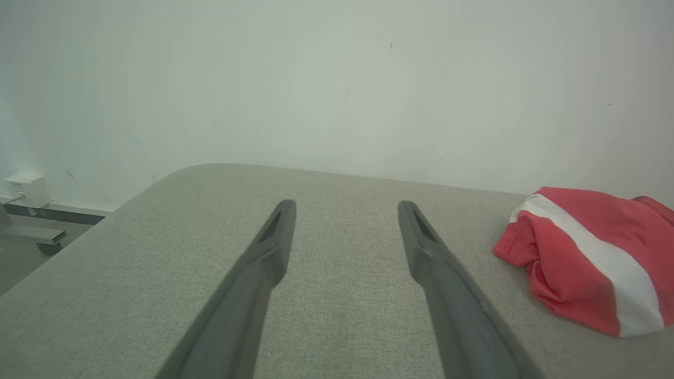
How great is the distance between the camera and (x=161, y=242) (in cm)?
28.4

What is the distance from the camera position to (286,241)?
0.297 feet

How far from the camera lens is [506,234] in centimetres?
31.5

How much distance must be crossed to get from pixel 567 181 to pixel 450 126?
39.0cm

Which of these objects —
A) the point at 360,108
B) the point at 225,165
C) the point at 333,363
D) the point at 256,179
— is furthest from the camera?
the point at 360,108

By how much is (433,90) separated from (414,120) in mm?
79

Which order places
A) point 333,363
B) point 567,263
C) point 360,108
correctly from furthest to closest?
point 360,108 > point 567,263 > point 333,363

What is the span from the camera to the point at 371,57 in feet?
1.859

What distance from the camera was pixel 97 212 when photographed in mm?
744

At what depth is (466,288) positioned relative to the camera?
6.6cm

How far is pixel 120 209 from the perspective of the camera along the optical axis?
35.8 cm

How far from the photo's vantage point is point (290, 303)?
0.749 ft

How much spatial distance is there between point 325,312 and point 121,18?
75.9cm

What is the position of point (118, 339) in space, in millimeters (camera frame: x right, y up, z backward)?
(-173, -110, -190)

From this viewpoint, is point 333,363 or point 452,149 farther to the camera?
point 452,149

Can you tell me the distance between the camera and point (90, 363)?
17.3 centimetres

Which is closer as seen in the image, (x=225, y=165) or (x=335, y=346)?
(x=335, y=346)

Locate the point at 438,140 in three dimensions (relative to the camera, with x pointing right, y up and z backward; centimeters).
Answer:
(25.6, 15.1, -64.8)

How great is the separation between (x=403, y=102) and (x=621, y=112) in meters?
0.561

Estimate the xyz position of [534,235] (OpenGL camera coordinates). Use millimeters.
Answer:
(206, -37, -262)

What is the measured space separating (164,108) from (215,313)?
73.7 cm

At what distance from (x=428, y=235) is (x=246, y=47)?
0.636 meters
